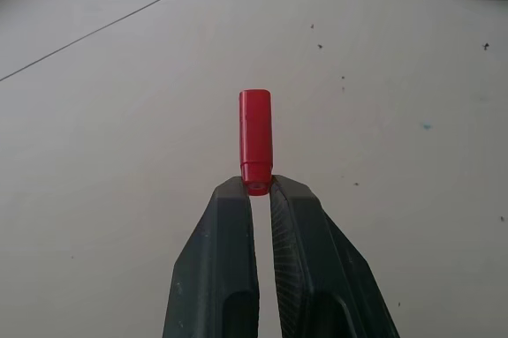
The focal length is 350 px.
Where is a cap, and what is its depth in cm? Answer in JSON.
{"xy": [255, 141], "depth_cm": 10.1}
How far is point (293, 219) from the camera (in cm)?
7.1
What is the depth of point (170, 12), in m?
0.228
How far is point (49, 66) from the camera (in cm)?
22.4
